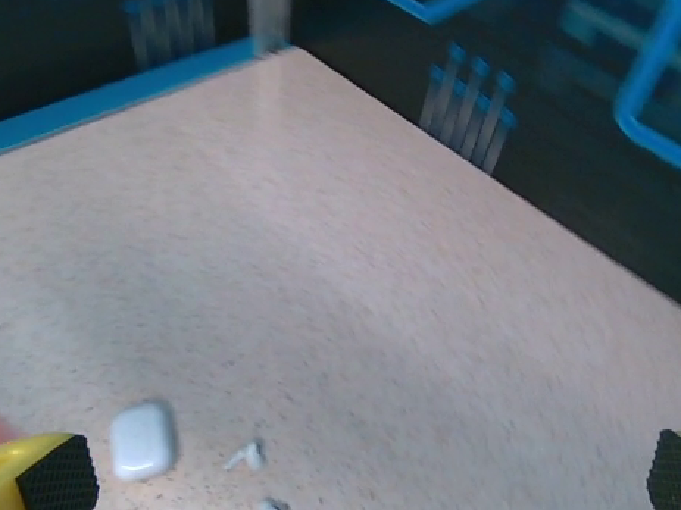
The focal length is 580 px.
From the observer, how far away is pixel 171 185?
668 mm

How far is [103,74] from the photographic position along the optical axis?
78.7 cm

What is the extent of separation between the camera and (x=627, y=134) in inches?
22.36

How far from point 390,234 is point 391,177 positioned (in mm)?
97

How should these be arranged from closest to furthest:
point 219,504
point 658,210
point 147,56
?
point 219,504
point 658,210
point 147,56

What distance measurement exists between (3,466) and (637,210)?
636mm

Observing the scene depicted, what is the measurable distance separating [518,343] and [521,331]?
0.015m

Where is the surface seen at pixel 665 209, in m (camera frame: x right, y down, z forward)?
(0.333, -0.047, 0.574)

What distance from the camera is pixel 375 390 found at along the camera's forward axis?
20.36 inches

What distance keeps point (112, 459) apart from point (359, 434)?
198 mm

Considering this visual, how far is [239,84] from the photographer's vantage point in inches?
32.08

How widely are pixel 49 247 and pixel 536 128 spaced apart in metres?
0.540

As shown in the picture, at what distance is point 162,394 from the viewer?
0.499 metres

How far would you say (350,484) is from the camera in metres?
0.461

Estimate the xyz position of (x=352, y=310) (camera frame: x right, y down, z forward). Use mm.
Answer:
(12, 55, 573)

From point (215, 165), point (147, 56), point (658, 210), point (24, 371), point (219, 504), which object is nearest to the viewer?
point (219, 504)

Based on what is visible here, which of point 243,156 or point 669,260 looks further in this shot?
point 243,156

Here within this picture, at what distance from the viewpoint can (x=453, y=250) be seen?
0.637 metres

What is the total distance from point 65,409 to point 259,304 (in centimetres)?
18.8

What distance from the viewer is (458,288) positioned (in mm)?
602

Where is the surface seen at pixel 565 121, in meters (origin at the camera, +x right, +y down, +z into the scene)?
(0.245, -0.146, 0.615)

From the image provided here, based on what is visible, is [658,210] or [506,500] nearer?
[506,500]

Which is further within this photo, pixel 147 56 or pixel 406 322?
pixel 147 56
